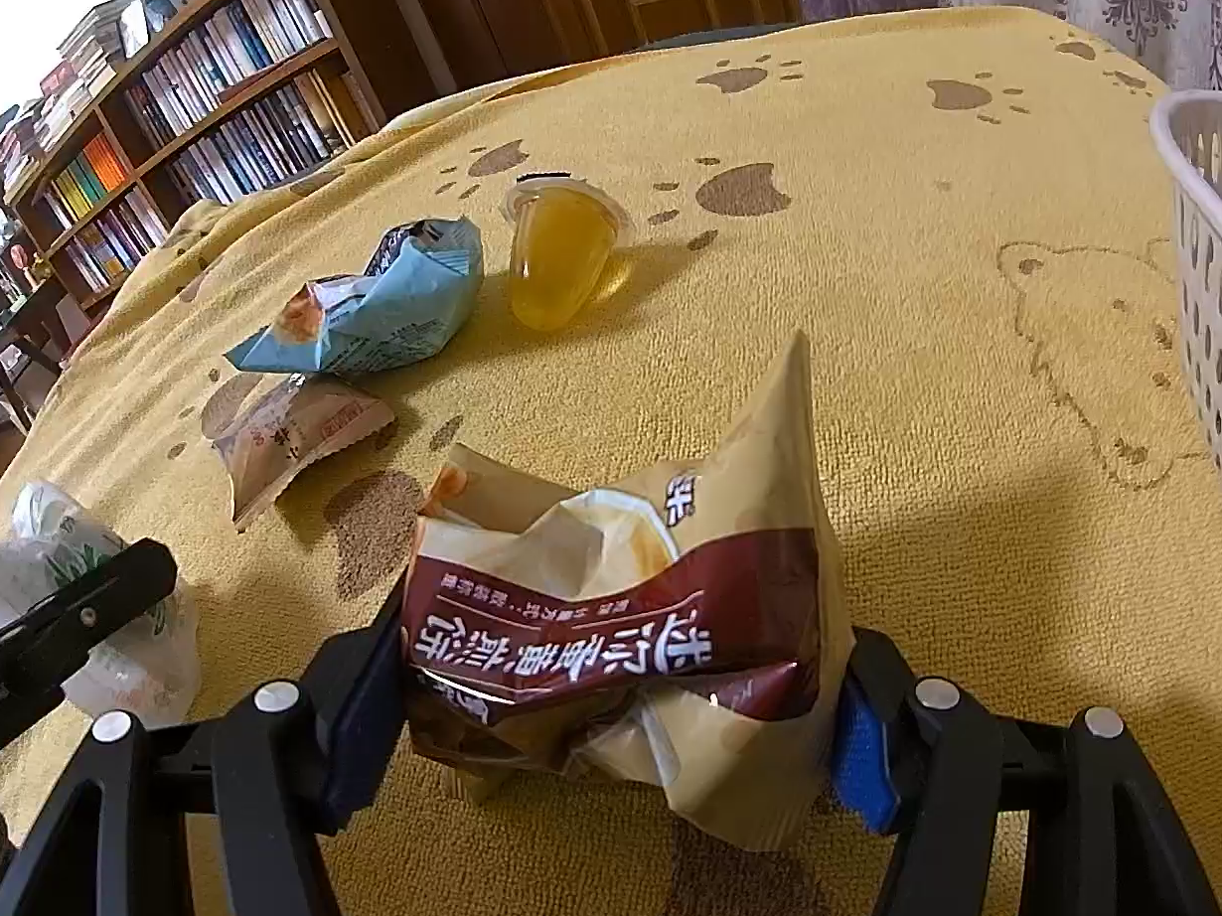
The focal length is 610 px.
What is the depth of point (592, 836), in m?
0.101
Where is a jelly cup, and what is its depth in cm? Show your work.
Position in the image: (566, 224)
Endpoints: (510, 309), (586, 182)
Size in pixels = sqrt((586 - 510)**2 + (309 - 182)**2) = 148 px
Real size ~ 5.1 cm
Distance from the camera = focal length * real size / size in pixels = 610 * 5.1 / 148 = 21.0 cm
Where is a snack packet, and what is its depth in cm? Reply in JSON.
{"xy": [655, 627], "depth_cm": 7.8}
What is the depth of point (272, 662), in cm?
15.1
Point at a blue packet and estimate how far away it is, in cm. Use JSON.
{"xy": [395, 317], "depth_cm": 19.0}
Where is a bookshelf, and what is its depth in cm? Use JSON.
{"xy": [357, 67], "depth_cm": 98.6}
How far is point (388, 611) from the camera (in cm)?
9.6
